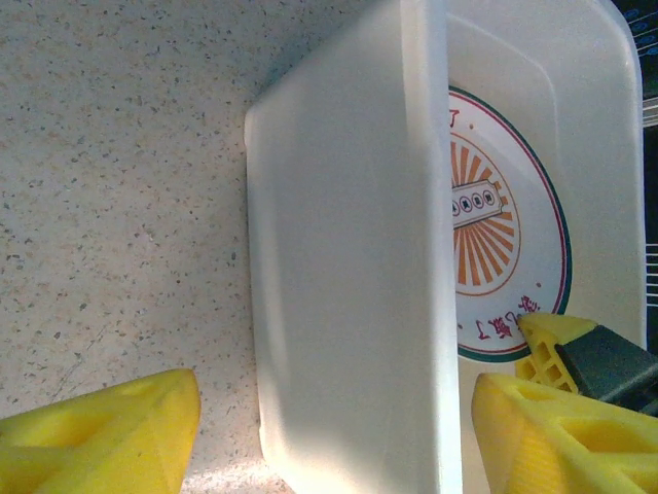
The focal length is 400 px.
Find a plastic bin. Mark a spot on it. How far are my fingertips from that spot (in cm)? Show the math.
Where the fingertips would meet: at (334, 393), depth ~ 9.3 cm
Plastic bin: at (424, 213), depth ~ 13.3 cm
Forward = object depth - fingertip depth = 13.3 - 9.3 = 4.0 cm
Right of the fingertips ~ 3.0 cm
Down from the fingertips ~ -4.5 cm
Distance = sqrt(forward**2 + right**2 + down**2) = sqrt(4.0**2 + 3.0**2 + (-4.5)**2) = 6.7 cm
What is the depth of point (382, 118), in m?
0.154
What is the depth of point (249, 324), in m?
0.285
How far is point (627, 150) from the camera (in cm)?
26.7
